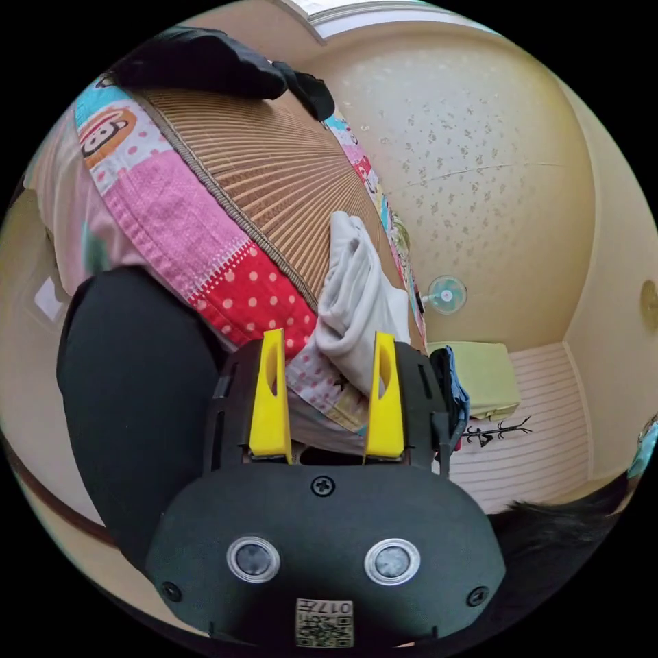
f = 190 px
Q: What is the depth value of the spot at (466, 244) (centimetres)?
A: 148.8cm.
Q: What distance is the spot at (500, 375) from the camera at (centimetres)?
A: 201.5cm.
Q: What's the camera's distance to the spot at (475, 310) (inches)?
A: 80.4in.
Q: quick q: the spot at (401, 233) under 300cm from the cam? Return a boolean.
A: True
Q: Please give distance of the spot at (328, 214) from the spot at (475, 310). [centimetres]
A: 251.1cm.
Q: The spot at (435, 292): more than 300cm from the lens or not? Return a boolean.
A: False
